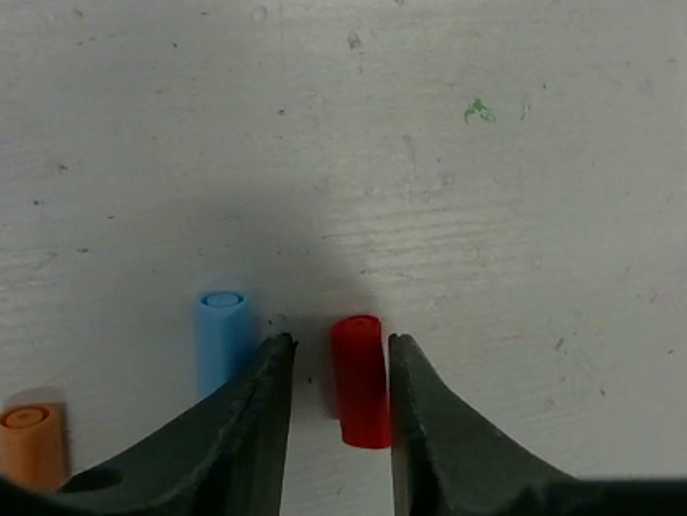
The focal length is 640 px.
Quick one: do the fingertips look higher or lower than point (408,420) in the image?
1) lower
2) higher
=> 2) higher
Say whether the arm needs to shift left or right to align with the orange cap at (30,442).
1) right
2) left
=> 2) left
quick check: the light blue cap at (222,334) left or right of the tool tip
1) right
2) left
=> 2) left
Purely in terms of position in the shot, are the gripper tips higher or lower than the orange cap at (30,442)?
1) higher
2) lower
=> 1) higher
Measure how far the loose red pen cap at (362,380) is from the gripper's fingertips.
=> 0.3 inches
